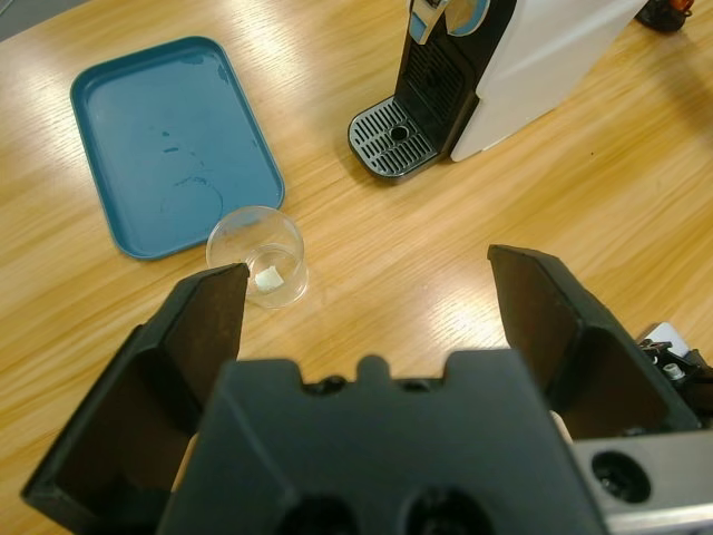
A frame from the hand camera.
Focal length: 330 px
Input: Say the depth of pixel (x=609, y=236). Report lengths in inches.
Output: 15 inches
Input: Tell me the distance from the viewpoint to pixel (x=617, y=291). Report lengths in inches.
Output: 14 inches
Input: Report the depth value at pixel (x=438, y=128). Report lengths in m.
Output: 0.33 meters
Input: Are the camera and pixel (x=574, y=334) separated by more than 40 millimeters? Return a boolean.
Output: True
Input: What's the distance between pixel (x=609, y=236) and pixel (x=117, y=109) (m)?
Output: 0.57 meters
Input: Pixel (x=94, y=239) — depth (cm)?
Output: 32 centimeters
